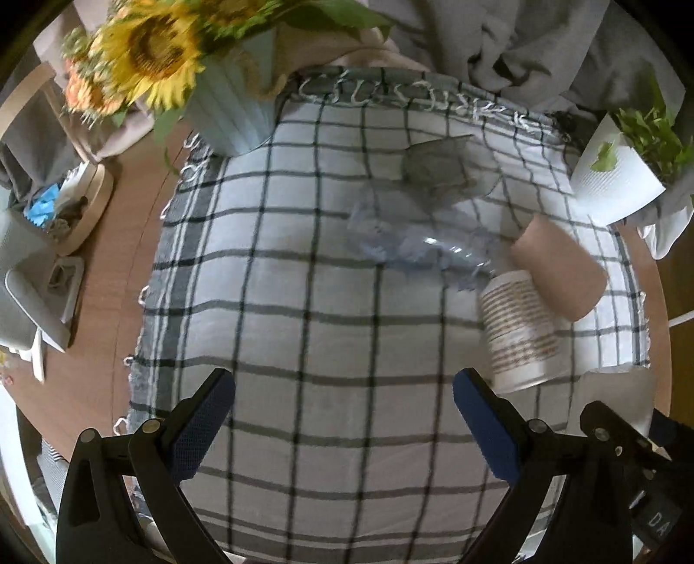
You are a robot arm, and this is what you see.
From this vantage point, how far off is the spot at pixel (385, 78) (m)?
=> 0.298 m.
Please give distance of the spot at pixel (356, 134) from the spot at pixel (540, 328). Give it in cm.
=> 30.4 cm.
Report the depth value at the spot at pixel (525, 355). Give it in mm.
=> 162 mm.
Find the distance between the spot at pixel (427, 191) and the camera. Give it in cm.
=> 23.7 cm.
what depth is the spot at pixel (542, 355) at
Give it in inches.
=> 6.1 in.
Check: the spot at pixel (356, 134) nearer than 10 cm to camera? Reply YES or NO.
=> NO.
